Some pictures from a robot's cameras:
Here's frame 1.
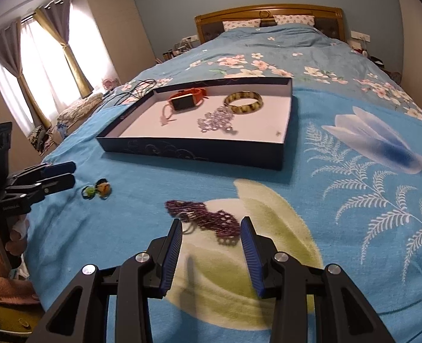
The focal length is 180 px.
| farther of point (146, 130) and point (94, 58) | Point (94, 58). |
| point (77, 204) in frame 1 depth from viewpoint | 21 cm. |
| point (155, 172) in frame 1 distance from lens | 21 cm. |
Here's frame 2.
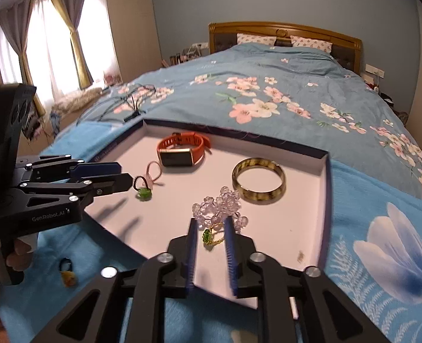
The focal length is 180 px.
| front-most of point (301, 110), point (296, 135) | Point (296, 135). |
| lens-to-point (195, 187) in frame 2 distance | 21 cm. |
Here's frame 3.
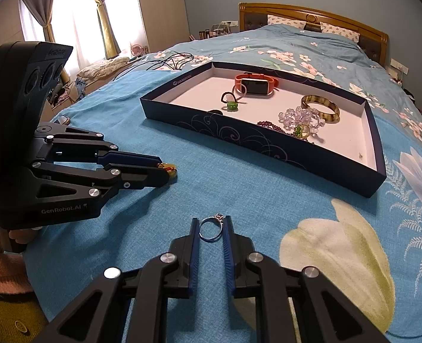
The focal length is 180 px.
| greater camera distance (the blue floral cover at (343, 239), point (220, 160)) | Point (220, 160). |
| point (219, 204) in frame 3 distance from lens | 14 cm. |
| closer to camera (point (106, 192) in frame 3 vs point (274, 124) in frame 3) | Point (106, 192) in frame 3. |
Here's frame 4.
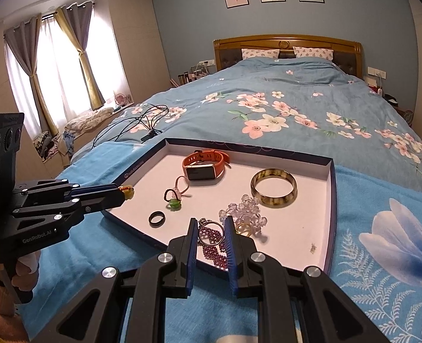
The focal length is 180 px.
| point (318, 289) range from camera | 5 cm. |
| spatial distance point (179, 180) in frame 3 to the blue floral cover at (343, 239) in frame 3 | 15 cm. |
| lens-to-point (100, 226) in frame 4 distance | 23 cm. |
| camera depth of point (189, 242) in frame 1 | 14 cm. |
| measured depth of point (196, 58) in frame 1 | 94 cm. |
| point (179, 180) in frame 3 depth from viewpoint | 16 cm. |
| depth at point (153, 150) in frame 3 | 20 cm. |
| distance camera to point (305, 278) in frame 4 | 6 cm. |
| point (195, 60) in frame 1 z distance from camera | 91 cm. |
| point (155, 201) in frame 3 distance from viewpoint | 15 cm. |
